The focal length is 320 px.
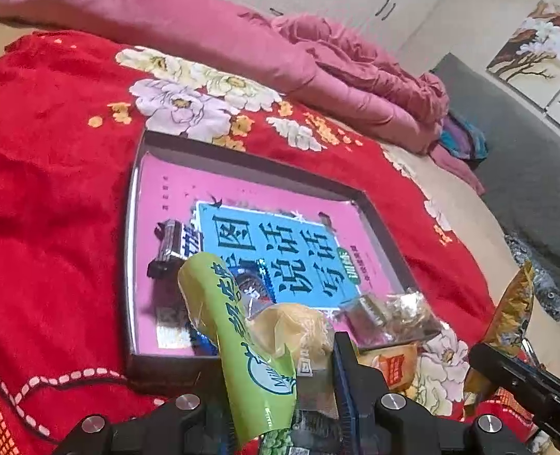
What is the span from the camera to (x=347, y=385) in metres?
0.084

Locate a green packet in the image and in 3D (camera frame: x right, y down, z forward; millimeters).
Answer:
(244, 349), at (-11, 35, 88)

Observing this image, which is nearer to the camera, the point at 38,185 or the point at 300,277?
the point at 38,185

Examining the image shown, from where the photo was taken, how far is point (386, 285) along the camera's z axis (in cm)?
36.1

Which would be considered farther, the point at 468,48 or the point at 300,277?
the point at 468,48

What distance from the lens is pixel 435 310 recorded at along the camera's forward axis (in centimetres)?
39.4

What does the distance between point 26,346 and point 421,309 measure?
1.104 feet

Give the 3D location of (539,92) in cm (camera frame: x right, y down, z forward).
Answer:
(160.0, -91.0, 138.1)

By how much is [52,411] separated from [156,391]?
68 millimetres

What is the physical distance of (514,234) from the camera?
1155 millimetres

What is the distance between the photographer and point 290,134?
476 millimetres

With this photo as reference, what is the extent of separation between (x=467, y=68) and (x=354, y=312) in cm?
227.6

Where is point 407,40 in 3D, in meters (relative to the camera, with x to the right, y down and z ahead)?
(1.176, -1.820, 2.506)

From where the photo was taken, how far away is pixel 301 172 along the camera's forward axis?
392 mm

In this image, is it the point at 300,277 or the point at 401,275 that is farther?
the point at 401,275

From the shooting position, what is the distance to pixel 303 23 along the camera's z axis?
912 millimetres

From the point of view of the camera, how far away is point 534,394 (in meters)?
0.121

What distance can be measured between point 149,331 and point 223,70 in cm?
55.8
